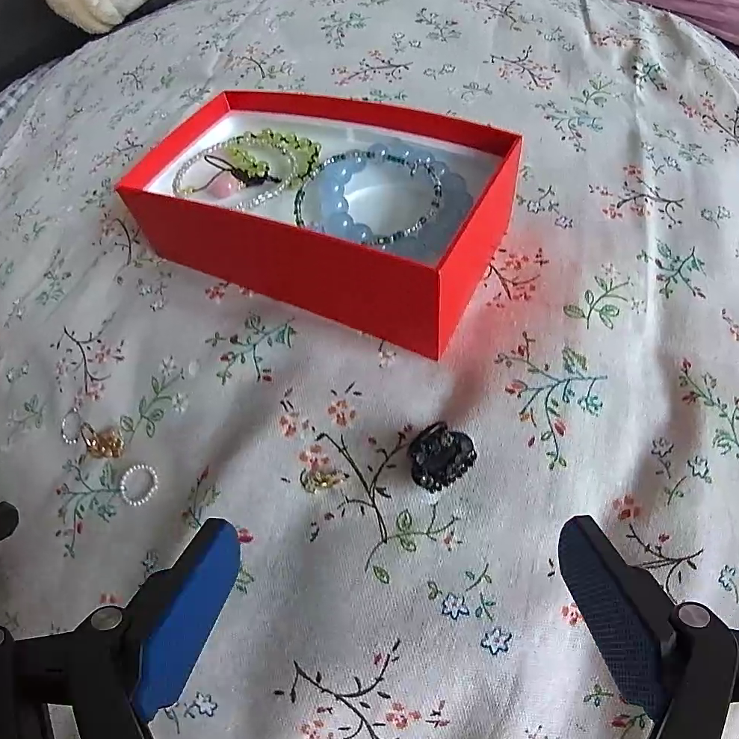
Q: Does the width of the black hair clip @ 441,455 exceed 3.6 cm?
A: Nope.
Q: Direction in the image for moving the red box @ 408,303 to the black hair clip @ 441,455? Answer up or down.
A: Down.
